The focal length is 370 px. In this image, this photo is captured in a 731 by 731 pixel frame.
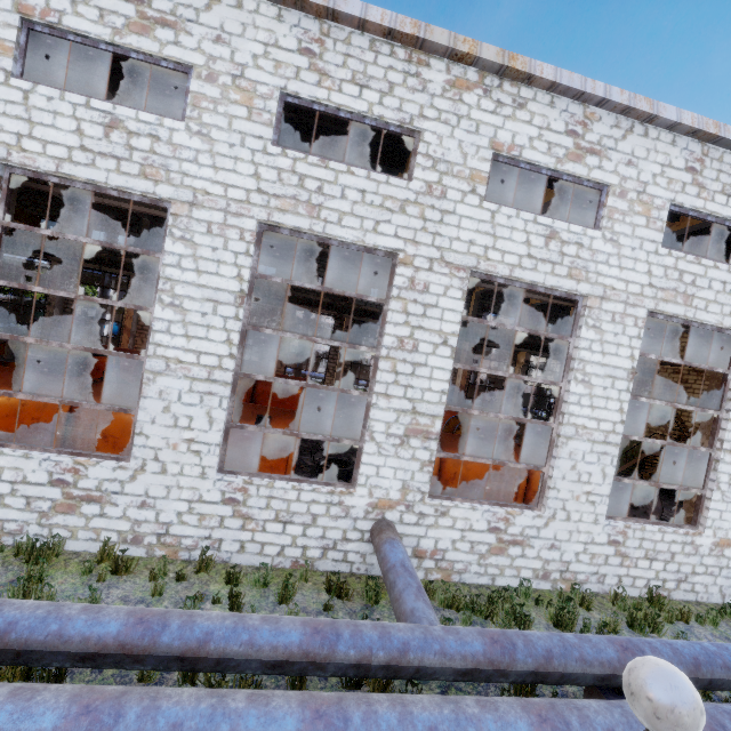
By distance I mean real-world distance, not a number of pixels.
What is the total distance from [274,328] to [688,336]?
24618 mm

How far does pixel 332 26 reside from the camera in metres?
7.17

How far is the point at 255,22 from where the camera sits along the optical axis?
22.8 feet

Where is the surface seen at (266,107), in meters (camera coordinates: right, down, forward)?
(-1.91, -4.99, 7.08)

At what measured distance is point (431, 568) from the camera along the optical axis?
8180mm

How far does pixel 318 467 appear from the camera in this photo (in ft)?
40.0

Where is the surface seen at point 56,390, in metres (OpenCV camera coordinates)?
(-8.21, 0.65, 9.71)

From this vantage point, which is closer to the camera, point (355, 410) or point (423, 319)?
point (423, 319)

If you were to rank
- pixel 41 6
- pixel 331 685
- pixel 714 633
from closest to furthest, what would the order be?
pixel 331 685 → pixel 41 6 → pixel 714 633

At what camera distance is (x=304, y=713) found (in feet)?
11.4

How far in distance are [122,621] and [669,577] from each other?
1178 centimetres

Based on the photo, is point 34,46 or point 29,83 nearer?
point 29,83

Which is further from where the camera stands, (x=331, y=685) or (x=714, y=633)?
(x=714, y=633)

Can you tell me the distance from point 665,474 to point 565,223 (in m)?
19.4

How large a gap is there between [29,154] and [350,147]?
8389 mm

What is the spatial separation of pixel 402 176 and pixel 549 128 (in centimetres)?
539

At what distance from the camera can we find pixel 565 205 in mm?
13172

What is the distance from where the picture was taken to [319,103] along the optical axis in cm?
726

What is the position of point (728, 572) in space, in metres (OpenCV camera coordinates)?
(9.36, 5.35, 9.43)

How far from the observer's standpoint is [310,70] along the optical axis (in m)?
7.15

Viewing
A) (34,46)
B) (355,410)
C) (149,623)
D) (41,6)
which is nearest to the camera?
(149,623)

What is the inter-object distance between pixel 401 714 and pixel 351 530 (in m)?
4.27

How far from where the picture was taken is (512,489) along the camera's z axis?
37.8ft
